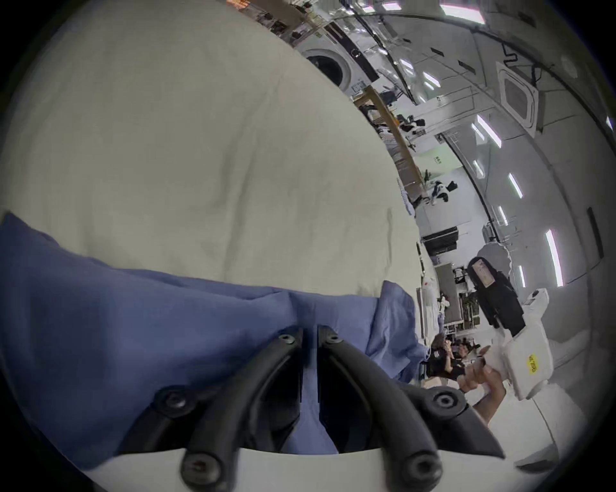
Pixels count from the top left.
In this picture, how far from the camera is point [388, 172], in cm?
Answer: roughly 68.1 centimeters
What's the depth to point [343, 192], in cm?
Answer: roughly 26.4 centimeters
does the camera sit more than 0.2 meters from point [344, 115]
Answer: yep
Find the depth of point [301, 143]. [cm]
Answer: roughly 21.1 centimeters
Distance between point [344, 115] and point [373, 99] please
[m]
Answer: roughly 1.165 meters
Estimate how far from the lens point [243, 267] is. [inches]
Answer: roughly 4.6 inches
